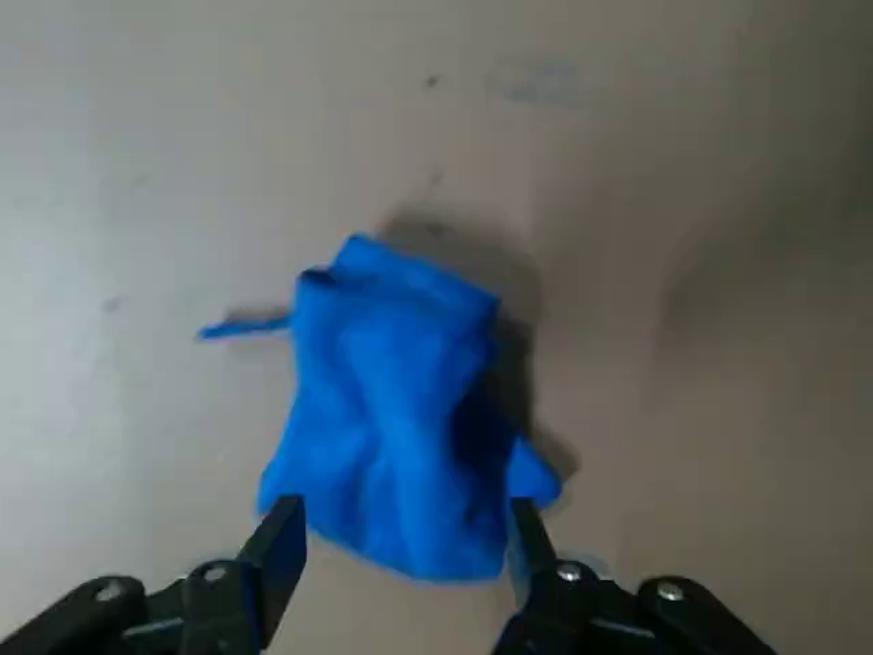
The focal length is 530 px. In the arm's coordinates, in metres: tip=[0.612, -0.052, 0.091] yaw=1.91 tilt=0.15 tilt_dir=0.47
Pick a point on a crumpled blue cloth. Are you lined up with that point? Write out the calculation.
Crumpled blue cloth: pixel (394, 423)
Going straight down, the gripper lands at: (413, 440)
Gap right in the picture: about -0.007 m
Gap up in the picture: about 0.007 m
Picture right, in the arm's axes = (cos(yaw), sin(yaw)) = (cos(1.91), sin(1.91)) = (-0.333, 0.943)
Picture up, in the arm's axes = (-sin(yaw), cos(yaw)) = (-0.943, -0.333)
Move = gap right * picture right + gap up * picture up = -0.007 * (-0.333, 0.943) + 0.007 * (-0.943, -0.333) = (-0.004, -0.009) m
Target = tip + move = (0.612, -0.052) + (-0.004, -0.009) = (0.608, -0.061) m
Distance to move = sqrt((-0.004)^2 + (-0.009)^2) = 0.010 m
Lined up (within 0.02 m)? 0.010 < 0.02, so yes
